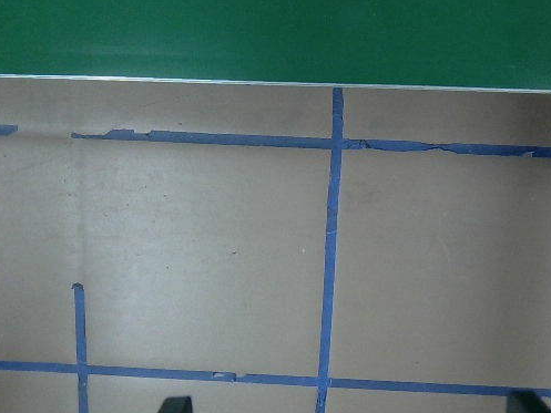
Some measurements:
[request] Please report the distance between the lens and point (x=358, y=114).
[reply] around 0.476 metres
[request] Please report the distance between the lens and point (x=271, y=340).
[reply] around 0.515 metres
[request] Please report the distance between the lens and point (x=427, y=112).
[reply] around 0.470 metres
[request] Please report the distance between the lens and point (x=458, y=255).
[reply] around 0.487 metres
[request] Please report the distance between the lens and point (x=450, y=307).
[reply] around 0.495 metres
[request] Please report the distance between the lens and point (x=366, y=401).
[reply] around 0.516 metres
